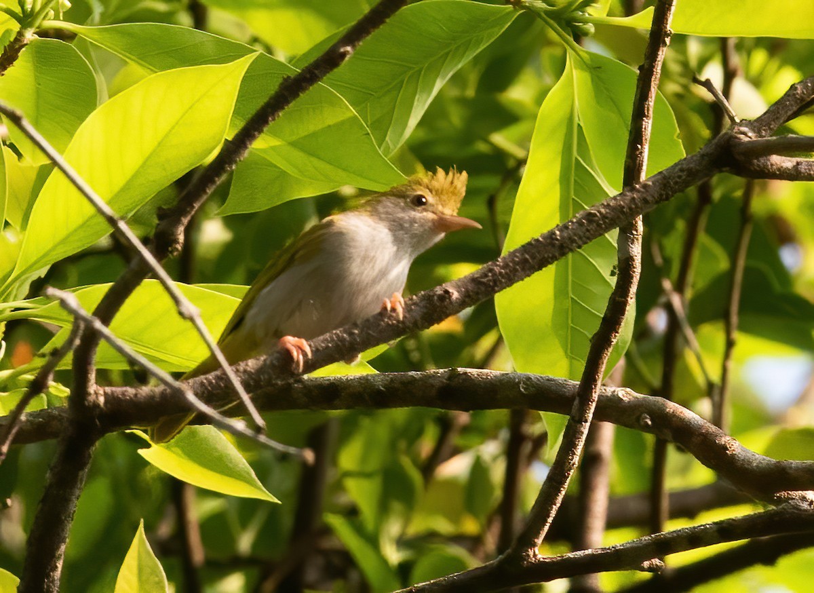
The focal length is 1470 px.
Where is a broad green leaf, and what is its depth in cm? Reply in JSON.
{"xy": [564, 192], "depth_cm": 46.0}
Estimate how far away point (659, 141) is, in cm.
45.6
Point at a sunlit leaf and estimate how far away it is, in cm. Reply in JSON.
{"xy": [288, 140], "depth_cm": 42.4}
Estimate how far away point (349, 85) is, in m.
0.45
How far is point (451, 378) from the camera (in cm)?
41.7
